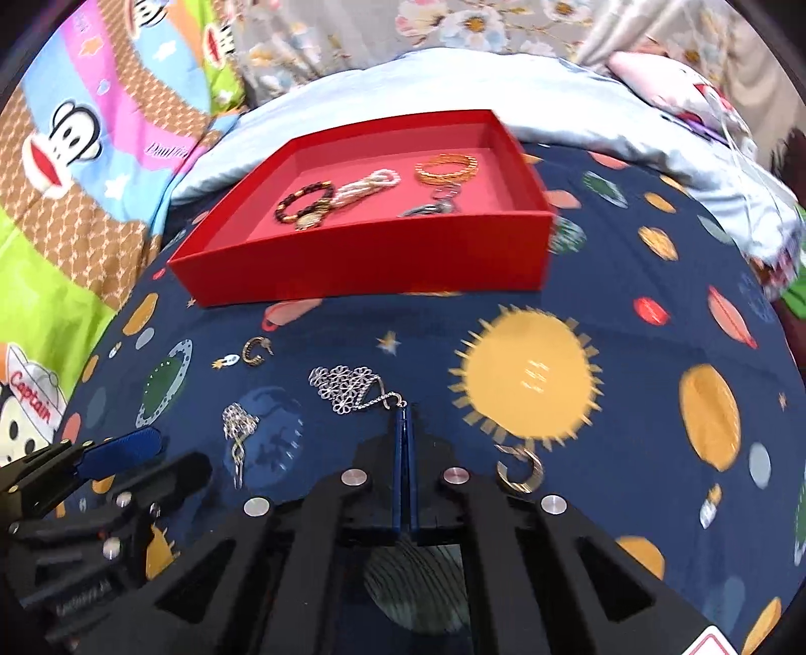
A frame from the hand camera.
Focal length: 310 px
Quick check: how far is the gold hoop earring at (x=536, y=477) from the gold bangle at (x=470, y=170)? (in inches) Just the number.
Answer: 9.7
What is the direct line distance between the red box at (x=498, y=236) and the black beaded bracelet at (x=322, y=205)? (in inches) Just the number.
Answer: 6.9
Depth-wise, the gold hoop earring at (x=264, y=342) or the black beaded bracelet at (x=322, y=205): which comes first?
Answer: gold hoop earring
